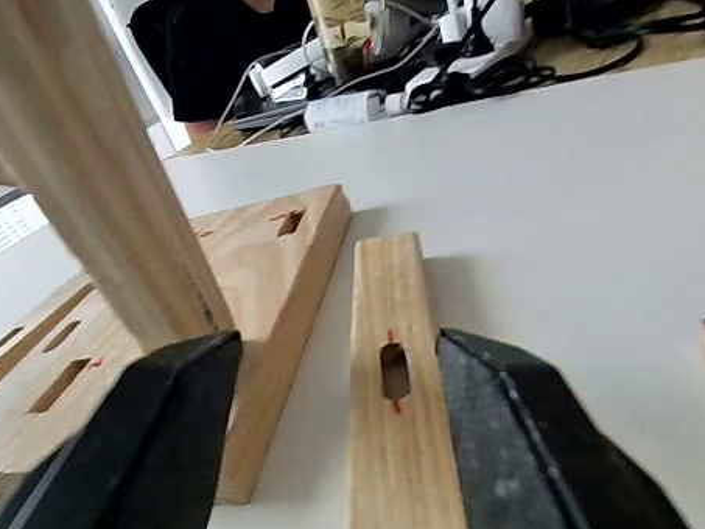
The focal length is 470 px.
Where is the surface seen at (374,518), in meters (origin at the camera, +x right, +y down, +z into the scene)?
(0.006, 0.073, 0.129)

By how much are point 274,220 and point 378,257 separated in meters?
0.10

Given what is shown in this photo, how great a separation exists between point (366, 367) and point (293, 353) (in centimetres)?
5.6

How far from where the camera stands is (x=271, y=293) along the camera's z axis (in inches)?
9.45

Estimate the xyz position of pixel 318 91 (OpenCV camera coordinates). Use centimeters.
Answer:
(-5.1, -25.4, 72.5)

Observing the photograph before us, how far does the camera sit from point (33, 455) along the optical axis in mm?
184

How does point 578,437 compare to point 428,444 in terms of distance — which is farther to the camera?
point 428,444

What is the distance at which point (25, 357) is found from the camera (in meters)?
0.27

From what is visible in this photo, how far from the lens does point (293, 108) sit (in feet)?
2.28

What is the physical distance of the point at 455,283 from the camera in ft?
0.81

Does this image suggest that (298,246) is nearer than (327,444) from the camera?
No

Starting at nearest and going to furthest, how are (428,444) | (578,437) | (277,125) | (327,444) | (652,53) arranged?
(578,437) < (428,444) < (327,444) < (652,53) < (277,125)

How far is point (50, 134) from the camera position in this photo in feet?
0.36

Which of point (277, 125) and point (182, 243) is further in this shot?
point (277, 125)

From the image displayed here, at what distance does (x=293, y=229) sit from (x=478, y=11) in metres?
0.39

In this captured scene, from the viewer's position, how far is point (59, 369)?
0.24 metres

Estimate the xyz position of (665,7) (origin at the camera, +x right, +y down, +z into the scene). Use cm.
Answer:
(36.6, -30.0, 59.8)

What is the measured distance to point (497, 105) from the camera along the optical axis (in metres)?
0.47

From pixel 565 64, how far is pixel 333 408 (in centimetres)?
48.5

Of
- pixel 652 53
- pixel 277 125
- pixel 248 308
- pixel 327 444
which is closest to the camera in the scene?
pixel 327 444

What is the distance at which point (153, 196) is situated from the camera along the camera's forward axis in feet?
0.46

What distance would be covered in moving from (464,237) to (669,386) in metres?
0.14

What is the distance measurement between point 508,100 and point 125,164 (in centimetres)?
41.3
